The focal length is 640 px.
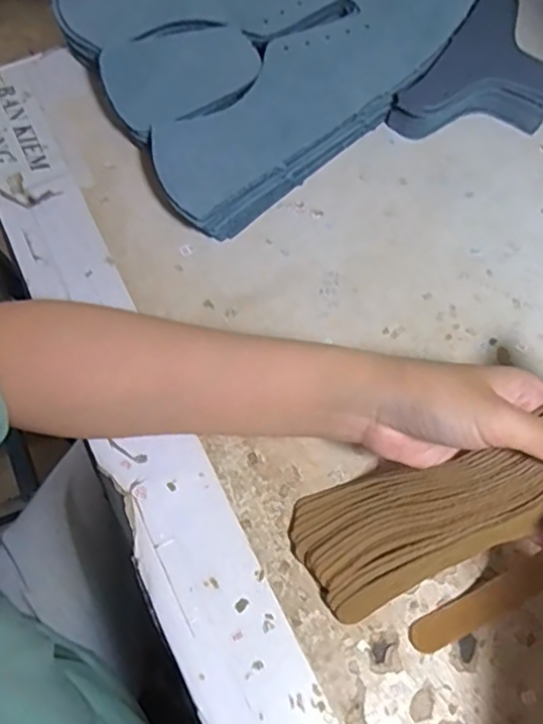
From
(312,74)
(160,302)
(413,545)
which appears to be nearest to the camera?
(413,545)

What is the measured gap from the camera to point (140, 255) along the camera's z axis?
417 millimetres

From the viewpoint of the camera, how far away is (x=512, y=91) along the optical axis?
458 millimetres

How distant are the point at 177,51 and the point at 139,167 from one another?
8.8 cm

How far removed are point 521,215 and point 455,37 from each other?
0.455 feet

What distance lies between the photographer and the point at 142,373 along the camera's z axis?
1.063 ft

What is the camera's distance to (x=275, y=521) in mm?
356

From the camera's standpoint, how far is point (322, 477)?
0.367m

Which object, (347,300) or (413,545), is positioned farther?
(347,300)

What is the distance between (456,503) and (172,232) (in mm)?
243

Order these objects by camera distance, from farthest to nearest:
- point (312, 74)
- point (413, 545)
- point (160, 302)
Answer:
point (312, 74)
point (160, 302)
point (413, 545)

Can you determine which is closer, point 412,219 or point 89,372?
point 89,372

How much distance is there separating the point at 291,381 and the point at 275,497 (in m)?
0.081

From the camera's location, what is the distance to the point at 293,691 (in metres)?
0.323

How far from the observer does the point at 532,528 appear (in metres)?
0.301

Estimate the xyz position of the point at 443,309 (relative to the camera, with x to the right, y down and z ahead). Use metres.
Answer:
(0.110, -0.034, 0.414)

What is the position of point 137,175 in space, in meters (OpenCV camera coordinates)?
(-0.092, -0.127, 0.438)

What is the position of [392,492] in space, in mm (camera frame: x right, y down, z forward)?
(63, 69, 339)

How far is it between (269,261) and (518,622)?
0.255 m

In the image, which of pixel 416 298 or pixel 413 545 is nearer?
pixel 413 545

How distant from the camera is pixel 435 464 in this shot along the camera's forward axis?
33.0 cm

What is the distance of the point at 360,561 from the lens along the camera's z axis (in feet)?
1.087

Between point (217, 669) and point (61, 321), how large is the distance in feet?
0.645
